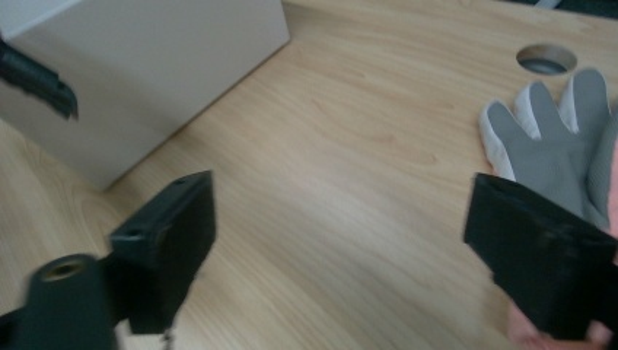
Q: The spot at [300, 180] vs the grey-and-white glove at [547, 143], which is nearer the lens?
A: The grey-and-white glove at [547, 143] is closer.
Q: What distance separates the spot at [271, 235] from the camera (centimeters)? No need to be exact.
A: Depth: 25 centimeters.
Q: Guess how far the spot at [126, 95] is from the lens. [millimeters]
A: 282 millimeters, roughly.
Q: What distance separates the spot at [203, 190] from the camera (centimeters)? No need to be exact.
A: It's about 9 centimeters away.
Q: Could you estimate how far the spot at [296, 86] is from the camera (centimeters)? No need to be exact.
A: The camera is 35 centimeters from the spot at [296, 86].
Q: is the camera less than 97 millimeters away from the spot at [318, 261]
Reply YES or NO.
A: NO.
